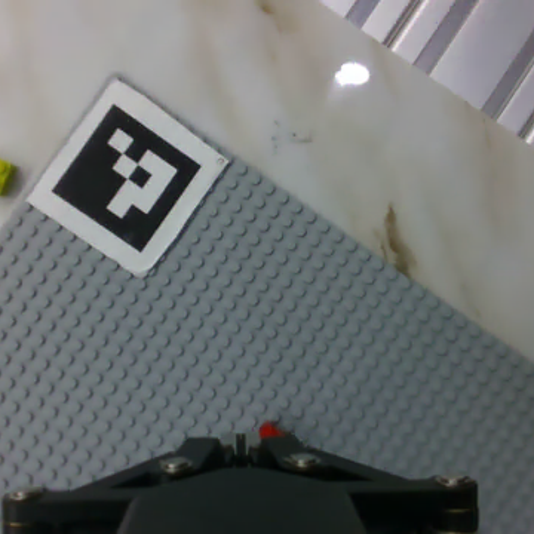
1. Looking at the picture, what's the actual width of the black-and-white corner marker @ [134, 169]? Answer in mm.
67
